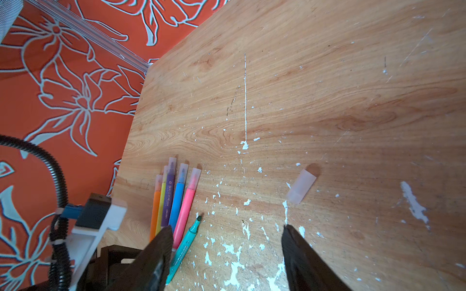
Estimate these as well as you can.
Question: Is the yellow pen near (165, 168) placed to the left of the hand?
Answer: Yes.

Question: Relative to the blue pen near (183, 166), is the gripper positioned on the left or the right in this image?
Answer: right

Question: Is the end effector's horizontal position to the right of the pink pen near (185, 209)?
Answer: Yes.

